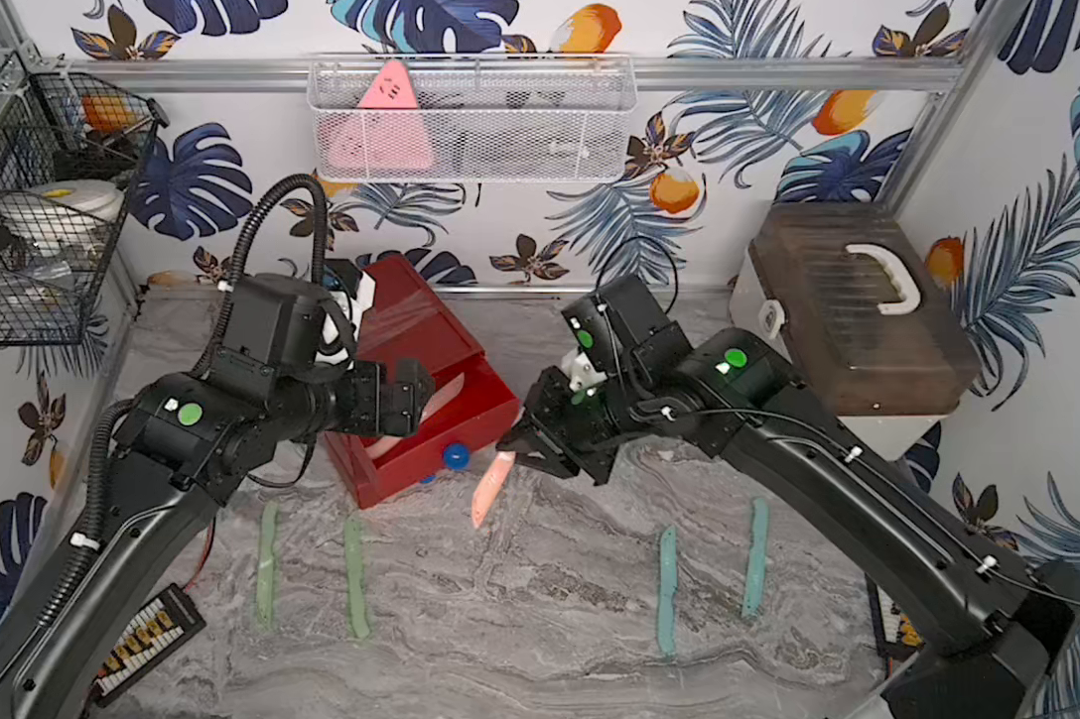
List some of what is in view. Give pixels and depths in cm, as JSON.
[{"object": "left yellow connector board", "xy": [189, 620], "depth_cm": 87.6}]
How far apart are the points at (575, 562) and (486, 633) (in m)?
0.14
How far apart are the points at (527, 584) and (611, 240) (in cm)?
57.9
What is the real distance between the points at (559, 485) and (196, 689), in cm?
51.4
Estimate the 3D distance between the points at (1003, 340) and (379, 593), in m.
0.82
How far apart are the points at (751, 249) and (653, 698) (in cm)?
65.7
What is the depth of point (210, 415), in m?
0.47
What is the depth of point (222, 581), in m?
0.92
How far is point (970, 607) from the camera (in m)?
0.43
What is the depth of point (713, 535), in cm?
96.6
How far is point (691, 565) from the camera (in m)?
0.94
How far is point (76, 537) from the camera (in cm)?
42.0
